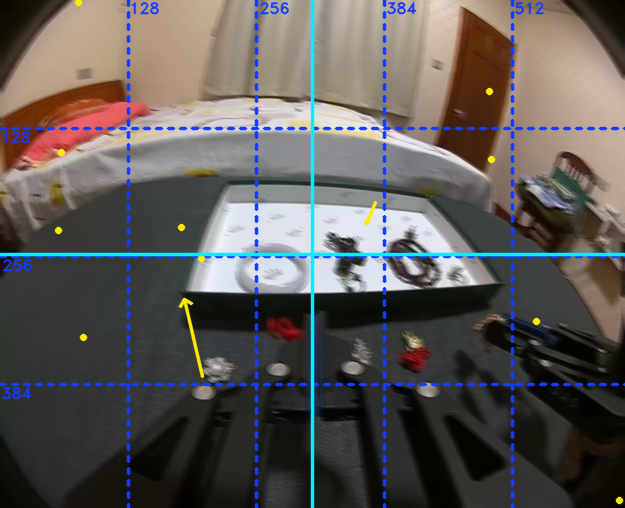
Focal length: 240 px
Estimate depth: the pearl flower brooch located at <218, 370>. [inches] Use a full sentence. The camera is separated from the pearl flower brooch located at <218, 370> by 5.8 inches.
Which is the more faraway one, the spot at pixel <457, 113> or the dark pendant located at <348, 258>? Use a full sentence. Between the spot at pixel <457, 113> and the dark pendant located at <348, 258>, the more distant from the lens is the spot at pixel <457, 113>.
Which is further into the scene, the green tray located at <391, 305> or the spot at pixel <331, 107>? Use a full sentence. Comparing the green tray located at <391, 305> with the spot at pixel <331, 107>, the object at greater depth is the spot at pixel <331, 107>.
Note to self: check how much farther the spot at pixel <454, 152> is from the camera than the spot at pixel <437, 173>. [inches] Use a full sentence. The distance from the camera to the spot at pixel <454, 152> minus the distance to the spot at pixel <437, 173> comes out to 53.3 inches.
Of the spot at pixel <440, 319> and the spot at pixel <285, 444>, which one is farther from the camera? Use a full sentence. Between the spot at pixel <285, 444> and the spot at pixel <440, 319>, the more distant from the lens is the spot at pixel <440, 319>.
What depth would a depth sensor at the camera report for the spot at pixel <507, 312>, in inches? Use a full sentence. Seen from the camera, the spot at pixel <507, 312> lies at a depth of 9.0 inches.
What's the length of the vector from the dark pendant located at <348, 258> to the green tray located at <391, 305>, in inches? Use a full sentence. The segment joining the dark pendant located at <348, 258> and the green tray located at <391, 305> has a length of 2.7 inches.
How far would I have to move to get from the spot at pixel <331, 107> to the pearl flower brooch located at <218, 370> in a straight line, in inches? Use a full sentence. The spot at pixel <331, 107> and the pearl flower brooch located at <218, 370> sit about 64.9 inches from each other.
